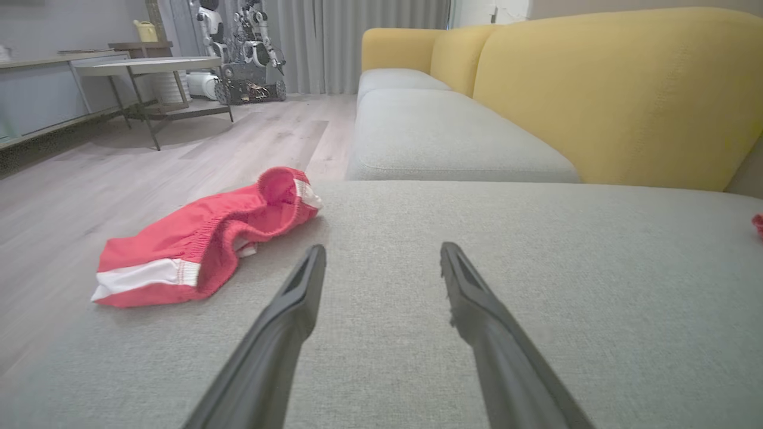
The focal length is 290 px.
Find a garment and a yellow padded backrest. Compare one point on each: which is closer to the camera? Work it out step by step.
Garment: at (168, 266), depth ~ 25.2 cm
Yellow padded backrest: at (632, 85), depth ~ 59.2 cm
Compare the depths: 25.2 < 59.2
Closer: garment
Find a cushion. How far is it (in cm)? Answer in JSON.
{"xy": [430, 136], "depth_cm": 75.4}
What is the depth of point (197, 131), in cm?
204.8
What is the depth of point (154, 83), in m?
2.63
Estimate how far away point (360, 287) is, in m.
0.27
